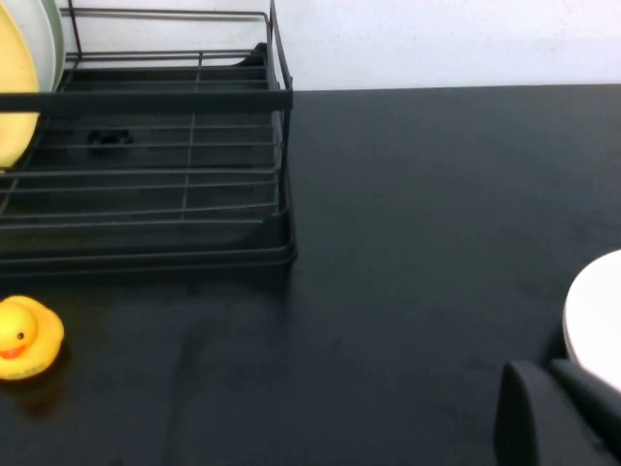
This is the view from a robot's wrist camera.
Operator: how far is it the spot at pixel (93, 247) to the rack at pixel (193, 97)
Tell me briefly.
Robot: The distance separating the spot at pixel (93, 247) and the rack at pixel (193, 97) is roughly 0.140m.
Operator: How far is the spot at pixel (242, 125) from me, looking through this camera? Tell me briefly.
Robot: Seen from the camera, the spot at pixel (242, 125) lies at a depth of 0.543m.
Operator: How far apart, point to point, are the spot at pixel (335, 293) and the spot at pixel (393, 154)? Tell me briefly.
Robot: As the crow flies, the spot at pixel (335, 293) to the spot at pixel (393, 154) is 0.187m.
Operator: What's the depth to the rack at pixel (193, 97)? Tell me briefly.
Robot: The estimated depth of the rack at pixel (193, 97) from the camera is 0.344m.
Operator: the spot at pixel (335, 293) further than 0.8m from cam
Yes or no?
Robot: No
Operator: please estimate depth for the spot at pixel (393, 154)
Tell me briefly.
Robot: In camera coordinates, the spot at pixel (393, 154) has a depth of 0.541m.
